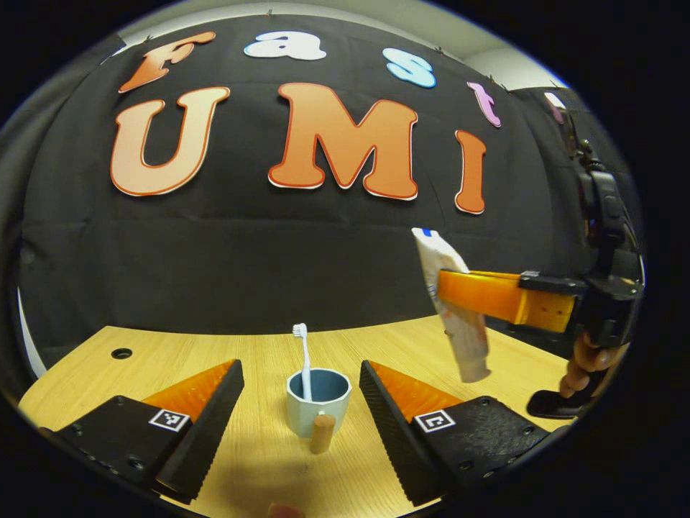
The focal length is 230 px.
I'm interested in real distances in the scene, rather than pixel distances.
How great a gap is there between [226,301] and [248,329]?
10.7cm

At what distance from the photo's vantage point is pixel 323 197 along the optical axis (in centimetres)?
50.3

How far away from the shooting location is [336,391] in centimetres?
28.3

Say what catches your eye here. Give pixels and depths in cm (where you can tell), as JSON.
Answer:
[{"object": "wooden handle", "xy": [322, 434], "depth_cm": 17.6}, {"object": "white toothbrush", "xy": [307, 382], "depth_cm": 26.3}, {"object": "white toothpaste tube", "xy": [466, 334]}, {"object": "wooden desktop", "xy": [245, 460]}]

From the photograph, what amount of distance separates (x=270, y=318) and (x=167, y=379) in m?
0.313

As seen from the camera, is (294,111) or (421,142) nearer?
(294,111)

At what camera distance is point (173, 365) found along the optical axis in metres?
0.331

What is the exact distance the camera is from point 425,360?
1.532 ft

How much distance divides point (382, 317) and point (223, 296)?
453mm

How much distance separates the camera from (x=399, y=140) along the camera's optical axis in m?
0.524

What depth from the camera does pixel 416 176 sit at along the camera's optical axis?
0.591 metres

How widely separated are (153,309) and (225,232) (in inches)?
12.38

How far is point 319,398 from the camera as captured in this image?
0.298 meters

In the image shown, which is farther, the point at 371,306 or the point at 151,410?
the point at 371,306

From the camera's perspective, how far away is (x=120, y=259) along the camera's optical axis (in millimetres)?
360

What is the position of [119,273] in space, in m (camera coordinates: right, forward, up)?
(-0.557, 0.367, -0.037)

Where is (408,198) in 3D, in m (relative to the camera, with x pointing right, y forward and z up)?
(0.173, 0.576, 0.178)
